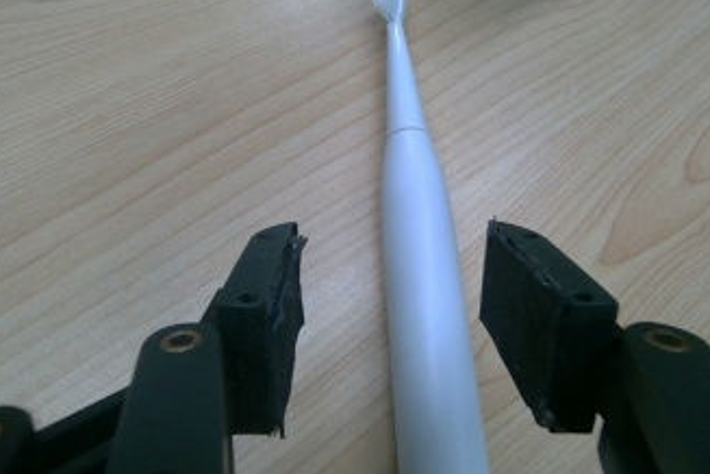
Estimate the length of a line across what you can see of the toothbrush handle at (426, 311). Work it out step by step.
Real size ≈ 2.3 cm
Endpoints: (390, 314), (465, 308)
Size in pixels = √((465 − 390)² + (314 − 308)²) = 75 px
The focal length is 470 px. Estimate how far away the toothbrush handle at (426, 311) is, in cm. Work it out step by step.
Depth = focal length × real size / size in pixels = 470 × 2.3 / 75 = 14.4 cm
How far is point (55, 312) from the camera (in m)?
0.154
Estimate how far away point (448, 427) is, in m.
0.129
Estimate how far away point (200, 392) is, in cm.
6.1
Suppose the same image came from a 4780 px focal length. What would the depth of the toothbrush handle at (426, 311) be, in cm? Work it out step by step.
Depth = focal length × real size / size in pixels = 4780 × 2.3 / 75 = 146.6 cm
